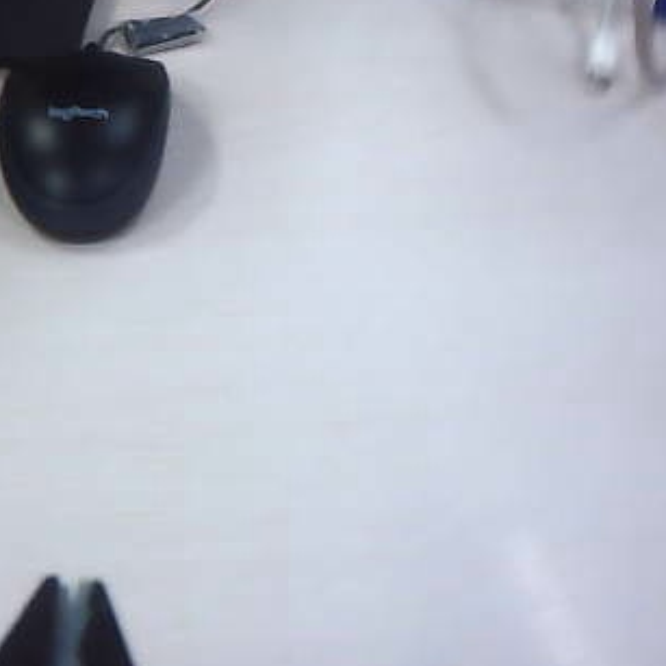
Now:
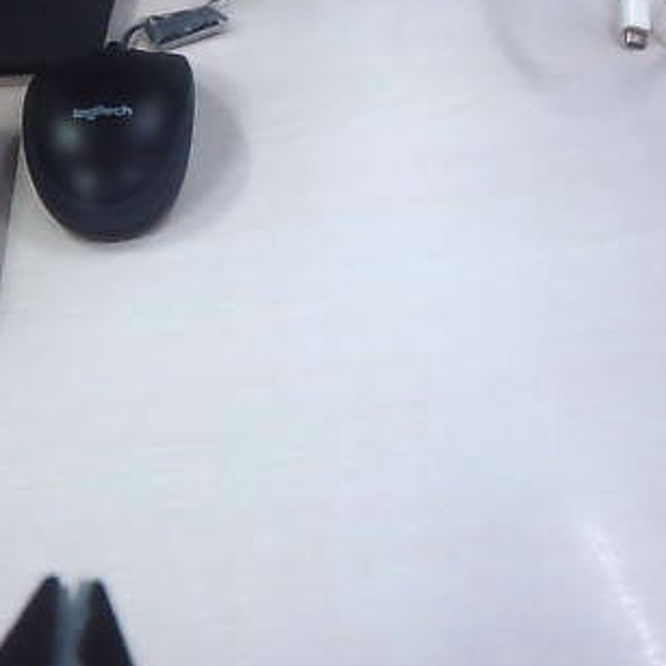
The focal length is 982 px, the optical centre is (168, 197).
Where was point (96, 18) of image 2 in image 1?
[74, 17]
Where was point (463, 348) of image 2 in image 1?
[420, 372]
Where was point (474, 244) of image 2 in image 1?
[435, 270]
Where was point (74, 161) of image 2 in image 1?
[47, 160]
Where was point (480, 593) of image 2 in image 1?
[425, 615]
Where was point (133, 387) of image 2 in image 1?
[93, 390]
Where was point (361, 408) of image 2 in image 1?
[318, 426]
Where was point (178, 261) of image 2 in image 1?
[145, 267]
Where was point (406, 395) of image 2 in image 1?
[363, 416]
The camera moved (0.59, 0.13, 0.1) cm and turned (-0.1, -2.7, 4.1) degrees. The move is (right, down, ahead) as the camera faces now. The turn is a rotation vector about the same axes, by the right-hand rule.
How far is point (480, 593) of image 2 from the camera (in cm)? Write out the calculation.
Match in image 1: (425, 615)
Lens distortion: small
Corrected for the turn = (425, 615) rotated by (0.1, 2.7, -4.1) degrees = (505, 598)
Shift in x = 505 - 480 = 25 px
Pixels from centre = 505 - 168 = 337 px
Depth = (focal length * move right - pixels from centre * move ahead) / shift = (982 * 0.59 - 337 * 0.1) / 25 = (579.38 - 33.7) / 25 = 545.68 / 25 = 21.8 cm
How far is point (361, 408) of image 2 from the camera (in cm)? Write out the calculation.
Match in image 1: (318, 426)
Lens distortion: small
Corrected for the turn = (318, 426) rotated by (0.1, 2.7, -4.1) degrees = (382, 413)
Shift in x = 382 - 361 = 21 px
Pixels from centre = 382 - 168 = 214 px
Depth = (focal length * move right - pixels from centre * move ahead) / shift = (982 * 0.59 - 214 * 0.1) / 21 = (579.38 - 21.4) / 21 = 557.98 / 21 = 26.6 cm
